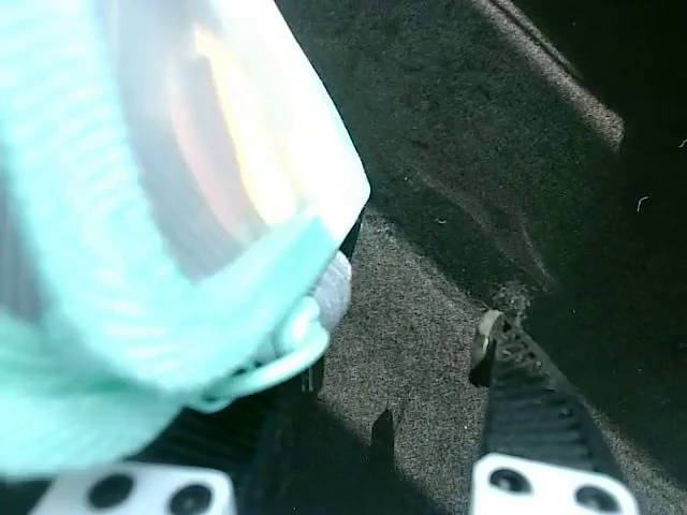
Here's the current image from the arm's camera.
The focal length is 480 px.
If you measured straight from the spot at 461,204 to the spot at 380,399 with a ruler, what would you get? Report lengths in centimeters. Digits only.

10.7

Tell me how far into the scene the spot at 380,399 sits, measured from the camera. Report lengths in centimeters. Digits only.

24.9

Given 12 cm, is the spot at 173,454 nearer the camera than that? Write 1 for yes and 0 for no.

1

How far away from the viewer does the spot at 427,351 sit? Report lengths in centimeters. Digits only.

24.7

